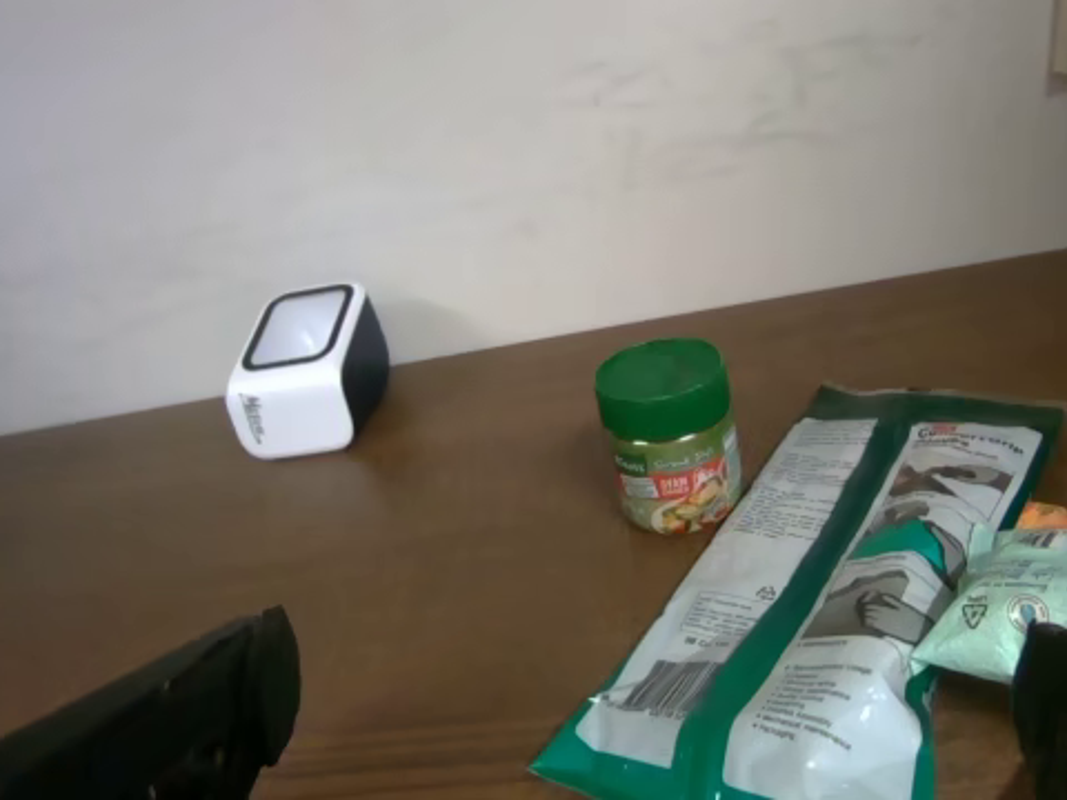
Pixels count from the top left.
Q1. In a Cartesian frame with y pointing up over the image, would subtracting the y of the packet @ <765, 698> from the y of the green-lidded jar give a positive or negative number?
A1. Positive.

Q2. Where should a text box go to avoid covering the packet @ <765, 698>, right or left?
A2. Left.

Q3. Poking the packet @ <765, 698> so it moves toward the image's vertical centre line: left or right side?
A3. Right.

